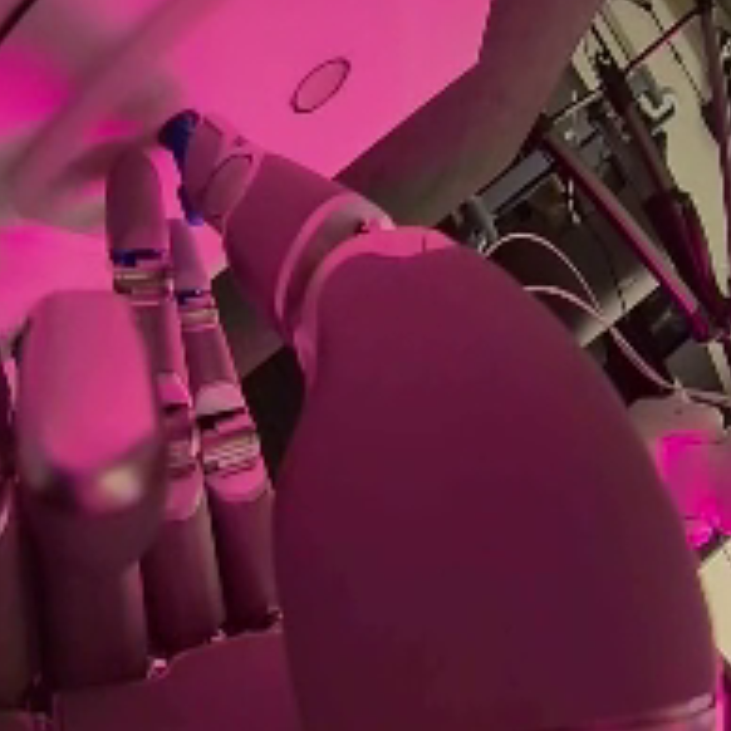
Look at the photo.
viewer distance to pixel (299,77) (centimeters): 14.3
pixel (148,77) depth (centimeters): 9.9
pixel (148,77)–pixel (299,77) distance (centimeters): 5.6
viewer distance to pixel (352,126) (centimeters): 20.9
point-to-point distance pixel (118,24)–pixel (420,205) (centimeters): 42.7
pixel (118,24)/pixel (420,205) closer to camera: pixel (118,24)
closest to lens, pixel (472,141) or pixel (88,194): pixel (88,194)
